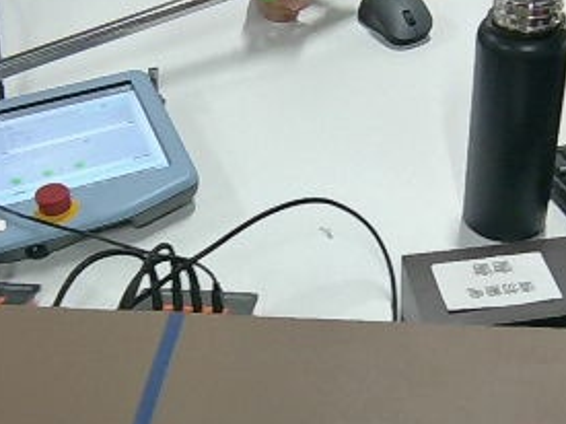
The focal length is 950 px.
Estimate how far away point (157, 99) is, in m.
0.92
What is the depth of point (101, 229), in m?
0.81
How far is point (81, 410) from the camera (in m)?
0.53
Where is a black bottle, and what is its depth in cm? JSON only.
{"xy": [525, 38], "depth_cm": 68.3}
